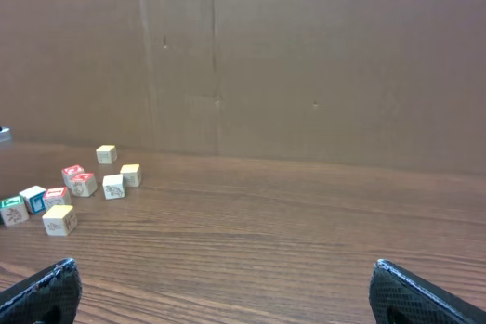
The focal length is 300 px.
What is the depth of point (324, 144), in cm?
59.0
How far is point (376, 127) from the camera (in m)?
0.553
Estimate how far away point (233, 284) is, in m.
0.328
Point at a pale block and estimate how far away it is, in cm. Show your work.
Position in the image: (59, 218)
Edges: (59, 205), (59, 235)
Span in the image = 235 − 205 = 30 px
Actual span ≈ 4.1 cm
Depth = focal length × actual span ÷ span in the image = 300 × 4.1 ÷ 30 = 41.0 cm
